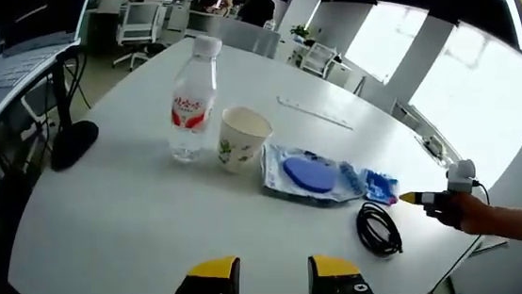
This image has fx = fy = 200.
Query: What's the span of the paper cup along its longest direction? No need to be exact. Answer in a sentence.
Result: The span of the paper cup along its longest direction is 0.09 meters.
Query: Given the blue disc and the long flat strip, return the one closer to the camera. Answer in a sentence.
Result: In this photo, of the blue disc and the long flat strip, the one closer to the camera is the blue disc.
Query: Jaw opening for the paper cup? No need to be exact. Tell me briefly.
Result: The estimated width of the paper cup is 0.06 meters.
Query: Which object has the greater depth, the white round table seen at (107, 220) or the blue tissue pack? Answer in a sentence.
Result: Of the pair the white round table and the blue tissue pack, the one farther out is the blue tissue pack.
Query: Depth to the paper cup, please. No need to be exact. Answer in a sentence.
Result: Relative to the camera, the paper cup sits at a depth of 0.25 meters.
